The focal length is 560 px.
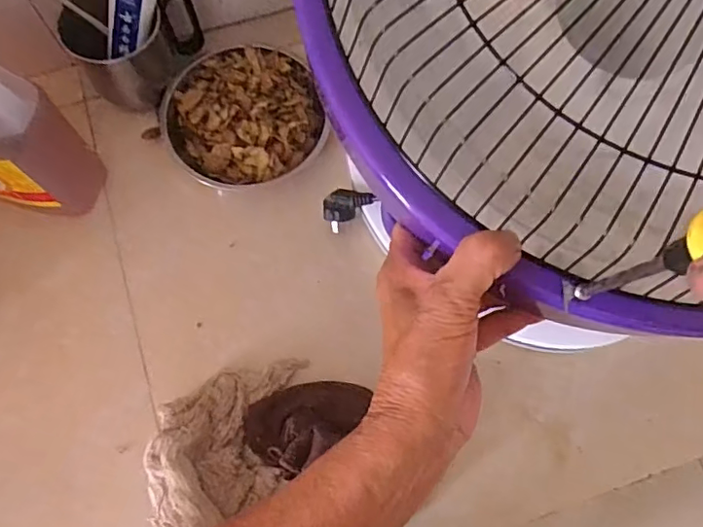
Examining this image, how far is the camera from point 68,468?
56.4 cm

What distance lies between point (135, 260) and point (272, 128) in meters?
0.207

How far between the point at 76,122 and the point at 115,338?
0.263 metres

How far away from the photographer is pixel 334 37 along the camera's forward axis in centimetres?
29.0

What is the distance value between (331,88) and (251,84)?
380 millimetres

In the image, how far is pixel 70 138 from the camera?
0.574 meters

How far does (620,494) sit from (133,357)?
3.507 ft

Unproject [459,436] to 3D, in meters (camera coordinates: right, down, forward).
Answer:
(0.052, 0.084, 0.270)

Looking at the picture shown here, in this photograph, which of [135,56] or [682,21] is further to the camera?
[135,56]

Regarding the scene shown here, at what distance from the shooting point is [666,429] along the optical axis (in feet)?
1.817

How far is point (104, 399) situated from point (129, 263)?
0.483 feet

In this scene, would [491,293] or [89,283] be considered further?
[89,283]

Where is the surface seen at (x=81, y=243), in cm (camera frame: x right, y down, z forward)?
(-29.8, -2.1, 62.5)

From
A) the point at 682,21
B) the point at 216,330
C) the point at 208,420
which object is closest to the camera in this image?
the point at 682,21

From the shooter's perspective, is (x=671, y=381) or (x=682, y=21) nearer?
(x=682, y=21)

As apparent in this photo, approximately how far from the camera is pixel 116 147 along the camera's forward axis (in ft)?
2.156

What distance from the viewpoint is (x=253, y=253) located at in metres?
0.611

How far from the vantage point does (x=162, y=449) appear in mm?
498

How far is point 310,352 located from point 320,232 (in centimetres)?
12.9

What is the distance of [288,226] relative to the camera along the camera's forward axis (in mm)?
616

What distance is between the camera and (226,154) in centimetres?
62.7

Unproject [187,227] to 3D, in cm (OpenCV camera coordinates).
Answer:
(-18.1, -3.9, 62.6)

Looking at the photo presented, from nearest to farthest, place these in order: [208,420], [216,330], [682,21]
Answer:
[682,21]
[208,420]
[216,330]
